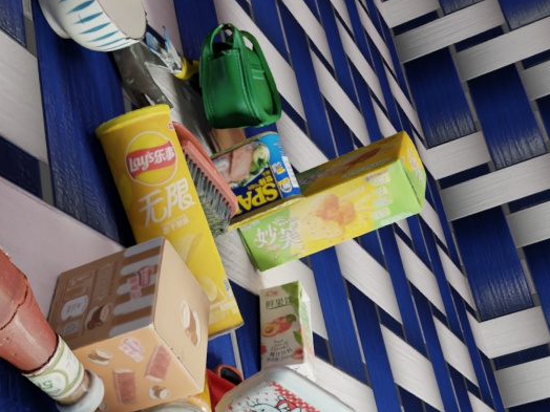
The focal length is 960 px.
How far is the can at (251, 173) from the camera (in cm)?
107.9
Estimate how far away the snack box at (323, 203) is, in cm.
117.4
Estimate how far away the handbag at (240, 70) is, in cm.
112.0
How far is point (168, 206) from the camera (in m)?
0.836
